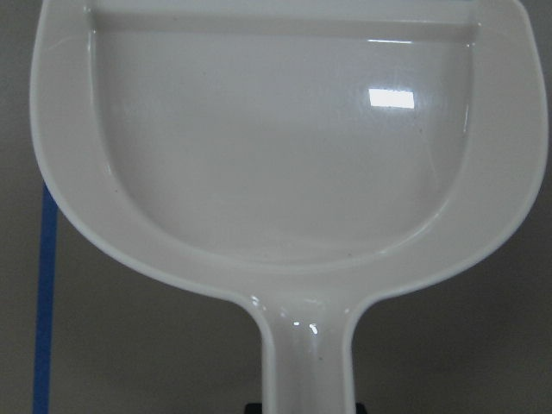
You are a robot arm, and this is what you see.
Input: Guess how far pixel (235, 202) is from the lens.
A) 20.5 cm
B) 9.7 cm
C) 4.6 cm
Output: A
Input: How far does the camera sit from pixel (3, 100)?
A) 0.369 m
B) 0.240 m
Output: B
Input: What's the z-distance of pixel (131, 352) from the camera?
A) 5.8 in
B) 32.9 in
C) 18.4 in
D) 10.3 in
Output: D
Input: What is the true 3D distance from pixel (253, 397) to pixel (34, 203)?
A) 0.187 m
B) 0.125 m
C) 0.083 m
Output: A
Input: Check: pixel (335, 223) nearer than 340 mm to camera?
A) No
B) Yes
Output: B
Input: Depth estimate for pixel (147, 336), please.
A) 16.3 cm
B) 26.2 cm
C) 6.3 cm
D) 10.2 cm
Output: B
